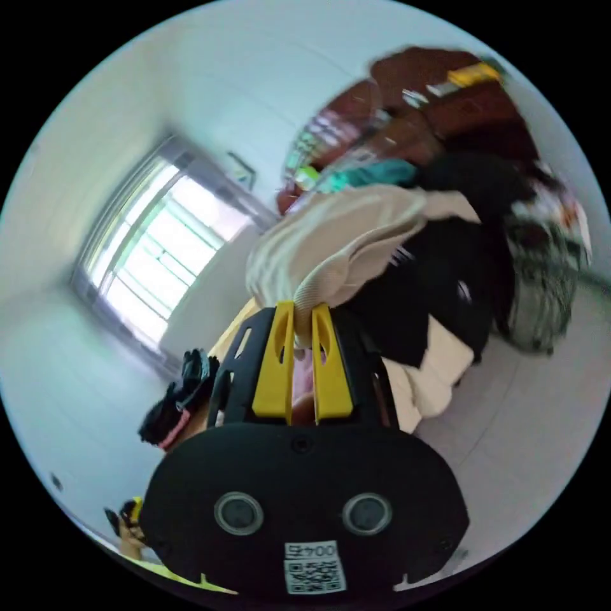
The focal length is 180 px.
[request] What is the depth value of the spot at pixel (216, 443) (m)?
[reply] 0.04
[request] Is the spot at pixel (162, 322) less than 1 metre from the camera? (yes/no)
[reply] No
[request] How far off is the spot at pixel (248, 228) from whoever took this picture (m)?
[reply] 2.28
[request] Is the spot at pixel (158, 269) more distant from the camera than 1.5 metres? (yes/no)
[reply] Yes
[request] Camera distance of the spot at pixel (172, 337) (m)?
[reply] 2.15
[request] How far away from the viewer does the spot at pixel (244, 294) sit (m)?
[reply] 2.37
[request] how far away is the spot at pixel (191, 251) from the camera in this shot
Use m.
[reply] 2.19
